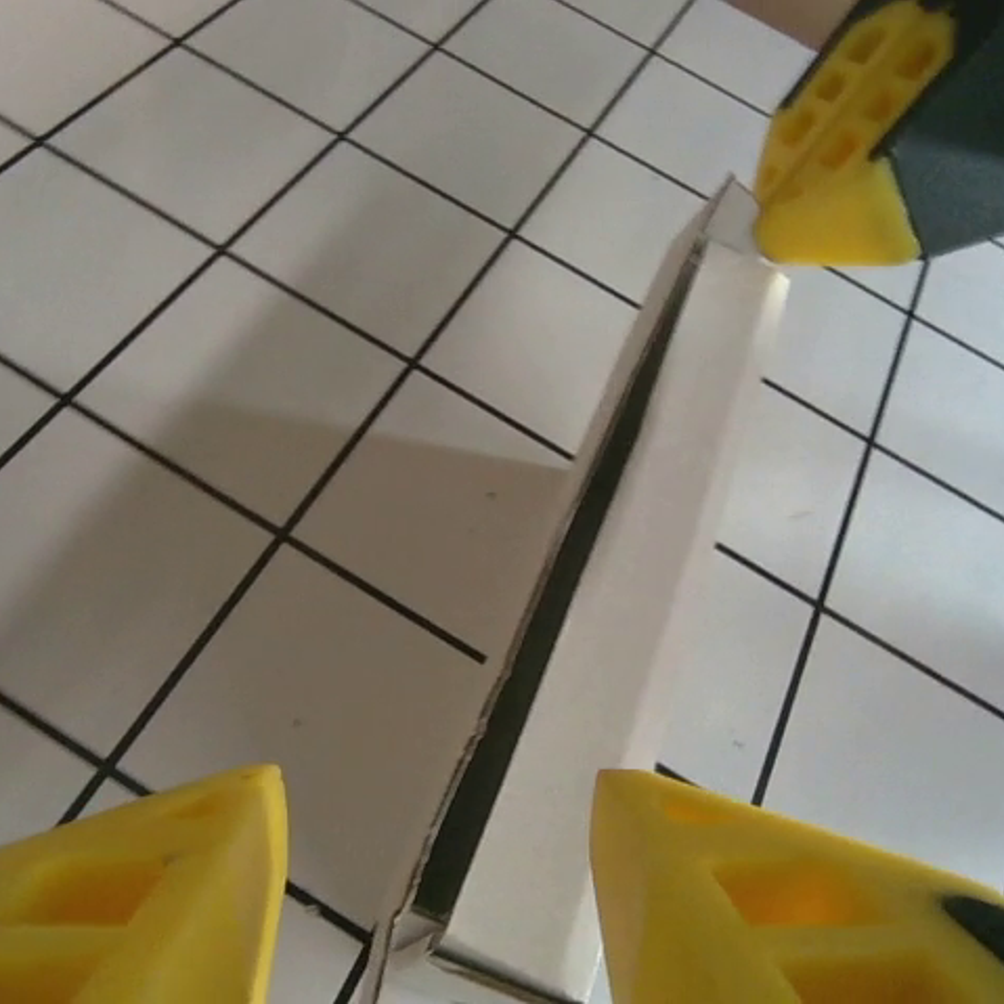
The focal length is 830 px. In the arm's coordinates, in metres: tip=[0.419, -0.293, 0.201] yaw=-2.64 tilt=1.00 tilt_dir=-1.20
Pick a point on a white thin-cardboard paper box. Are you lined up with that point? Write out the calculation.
White thin-cardboard paper box: pixel (493, 925)
Spot straight below the gripper: (309, 916)
Gap right in the image ≈ 0.023 m
Gap up in the image ≈ -0.009 m
Image right, in the arm's axes = (cos(yaw), sin(yaw)) = (cos(-2.64), sin(-2.64)) = (-0.877, -0.481)
Image up, in the arm's axes = (-sin(yaw), cos(yaw)) = (0.481, -0.877)
Move = gap right × image right + gap up × image up = 0.023 × (-0.877, -0.481) + (-0.009) × (0.481, -0.877) = (-0.025, -0.003) m
Target = tip + move = (0.419, -0.293) + (-0.025, -0.003) = (0.394, -0.296) m
Distance to move = √((-0.025)² + (-0.003)²) = 0.025 m
Lined up (within 0.02 m)? 0.025 ≥ 0.02, so no
